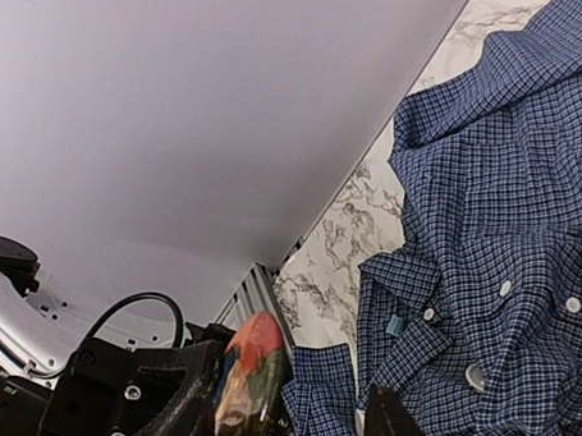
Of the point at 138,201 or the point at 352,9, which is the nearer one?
the point at 352,9

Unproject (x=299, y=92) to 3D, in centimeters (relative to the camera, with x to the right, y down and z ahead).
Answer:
(1.4, -18.7, 64.4)

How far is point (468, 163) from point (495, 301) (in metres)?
0.162

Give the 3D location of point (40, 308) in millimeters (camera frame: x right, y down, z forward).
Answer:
(-266, 100, 413)

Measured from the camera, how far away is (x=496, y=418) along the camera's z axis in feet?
0.765

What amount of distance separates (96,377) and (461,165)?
37.6 centimetres

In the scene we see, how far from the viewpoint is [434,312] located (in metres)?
0.410

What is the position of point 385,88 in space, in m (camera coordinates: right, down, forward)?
(0.153, -0.206, 0.680)

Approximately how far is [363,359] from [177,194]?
1.273ft

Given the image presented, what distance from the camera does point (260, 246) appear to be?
2.515 feet

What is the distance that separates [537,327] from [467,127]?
10.08 inches

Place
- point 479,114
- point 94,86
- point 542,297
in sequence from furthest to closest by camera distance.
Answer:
point 94,86
point 479,114
point 542,297

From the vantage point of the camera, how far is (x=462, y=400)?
0.305 metres

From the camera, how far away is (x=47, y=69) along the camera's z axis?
515 millimetres

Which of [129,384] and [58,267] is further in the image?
[58,267]

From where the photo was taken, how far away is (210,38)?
565mm

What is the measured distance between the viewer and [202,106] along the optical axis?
611 millimetres

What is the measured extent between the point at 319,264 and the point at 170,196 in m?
0.252

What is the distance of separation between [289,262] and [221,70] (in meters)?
0.304

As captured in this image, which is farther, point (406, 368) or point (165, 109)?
point (165, 109)

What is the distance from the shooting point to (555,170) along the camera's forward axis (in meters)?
0.356

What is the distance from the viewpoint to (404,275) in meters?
0.445

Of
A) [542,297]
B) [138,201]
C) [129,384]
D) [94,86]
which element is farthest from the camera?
[138,201]
